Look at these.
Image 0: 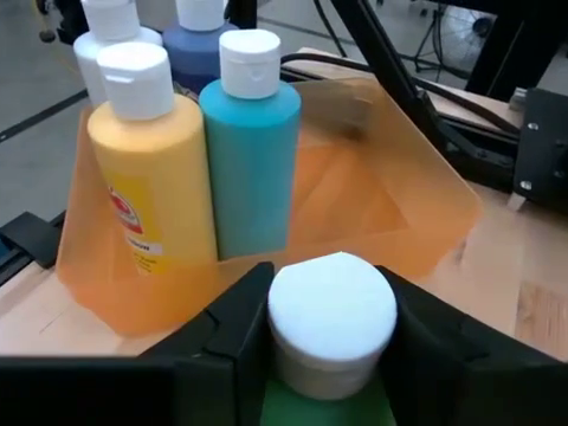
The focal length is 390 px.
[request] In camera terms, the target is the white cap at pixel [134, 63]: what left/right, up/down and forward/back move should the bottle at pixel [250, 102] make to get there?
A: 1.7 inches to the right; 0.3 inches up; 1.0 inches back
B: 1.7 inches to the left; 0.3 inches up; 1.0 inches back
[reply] B
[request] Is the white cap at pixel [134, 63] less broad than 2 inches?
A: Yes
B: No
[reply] A
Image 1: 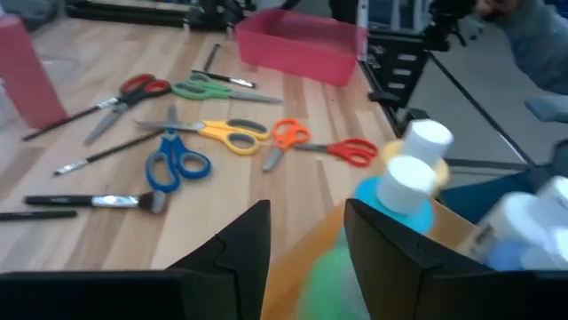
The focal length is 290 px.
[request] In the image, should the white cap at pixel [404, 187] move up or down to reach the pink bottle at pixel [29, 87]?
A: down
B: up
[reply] B
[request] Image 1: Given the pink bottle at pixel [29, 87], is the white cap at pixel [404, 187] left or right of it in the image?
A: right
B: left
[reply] A
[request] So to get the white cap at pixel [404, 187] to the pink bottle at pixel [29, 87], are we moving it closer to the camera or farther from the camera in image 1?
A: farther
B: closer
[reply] A
